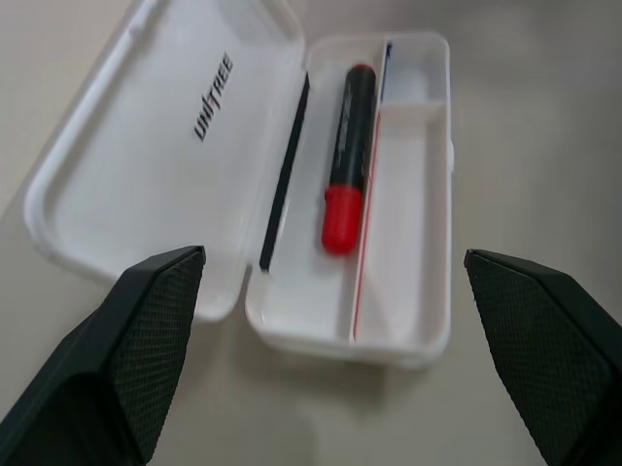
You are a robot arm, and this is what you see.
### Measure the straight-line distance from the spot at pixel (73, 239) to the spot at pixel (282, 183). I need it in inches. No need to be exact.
About 4 in apart.

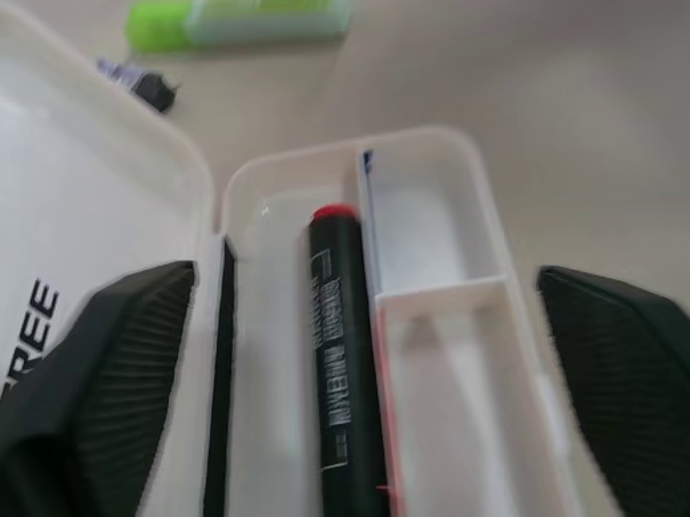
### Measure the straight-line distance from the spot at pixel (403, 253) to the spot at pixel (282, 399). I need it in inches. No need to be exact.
About 2 in apart.

